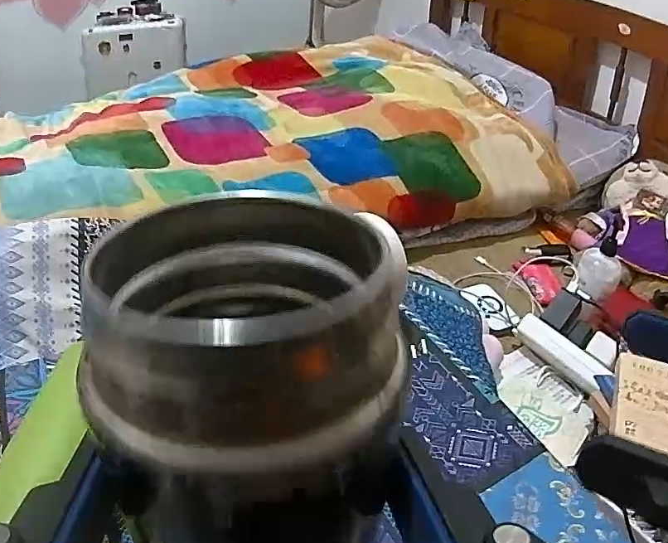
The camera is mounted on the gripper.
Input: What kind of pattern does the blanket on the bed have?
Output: It has rounded, multicoloured blocks on a pale yellow background.
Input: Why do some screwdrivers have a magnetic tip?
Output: A magnetic tip holds steel screws in place so they are less likely to fall off.
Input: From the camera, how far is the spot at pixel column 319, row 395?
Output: about 7.5 centimeters
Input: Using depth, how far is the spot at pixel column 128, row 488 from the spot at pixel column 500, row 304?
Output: about 73.1 centimeters
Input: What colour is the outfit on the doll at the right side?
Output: Mostly purple
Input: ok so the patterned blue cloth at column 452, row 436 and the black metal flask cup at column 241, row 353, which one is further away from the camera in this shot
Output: the patterned blue cloth
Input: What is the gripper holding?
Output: A round metal container
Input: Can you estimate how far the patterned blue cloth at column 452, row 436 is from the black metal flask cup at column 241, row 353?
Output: about 28.1 centimeters
